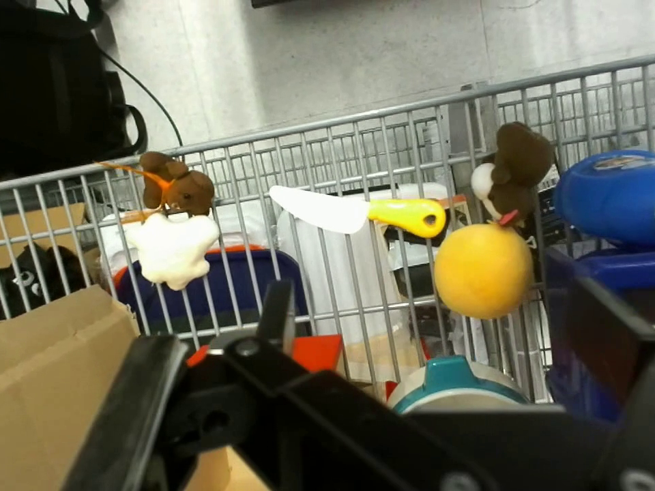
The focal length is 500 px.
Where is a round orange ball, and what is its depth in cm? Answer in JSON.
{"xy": [484, 271], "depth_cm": 32.0}
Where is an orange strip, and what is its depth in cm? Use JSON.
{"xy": [167, 185], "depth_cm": 36.1}
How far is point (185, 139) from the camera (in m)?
1.10
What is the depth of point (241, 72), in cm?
106.6
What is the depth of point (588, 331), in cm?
15.0
